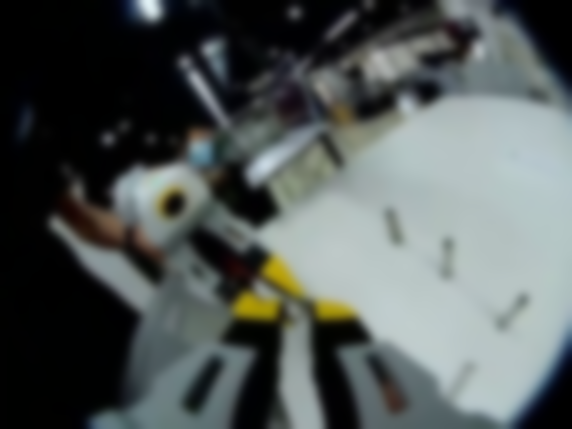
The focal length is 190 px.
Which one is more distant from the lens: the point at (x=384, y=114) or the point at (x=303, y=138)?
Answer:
The point at (x=384, y=114)
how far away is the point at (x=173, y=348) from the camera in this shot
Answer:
Approximately 17.3 cm
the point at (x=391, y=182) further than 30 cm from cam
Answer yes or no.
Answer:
Yes
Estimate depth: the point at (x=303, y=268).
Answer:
Approximately 33.2 cm
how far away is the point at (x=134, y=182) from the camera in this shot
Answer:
Approximately 12.6 cm
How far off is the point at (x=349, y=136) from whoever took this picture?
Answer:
Approximately 368.6 cm
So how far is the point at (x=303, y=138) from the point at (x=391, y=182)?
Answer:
Approximately 28.1 cm
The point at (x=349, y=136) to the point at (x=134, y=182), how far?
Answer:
Approximately 418.3 cm
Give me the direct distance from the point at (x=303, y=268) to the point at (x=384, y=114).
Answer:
Approximately 479.7 cm
